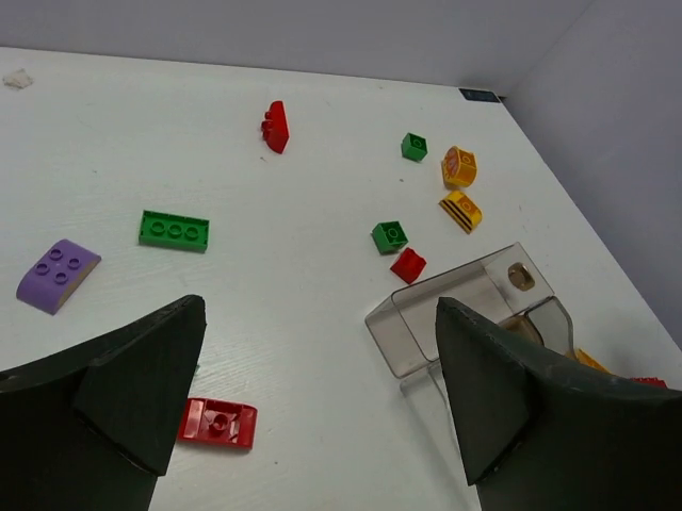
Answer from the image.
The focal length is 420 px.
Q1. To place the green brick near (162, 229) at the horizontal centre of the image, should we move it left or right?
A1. right

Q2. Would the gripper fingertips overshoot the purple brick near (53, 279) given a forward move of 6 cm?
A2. no

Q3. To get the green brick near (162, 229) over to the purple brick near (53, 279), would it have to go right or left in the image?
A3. left

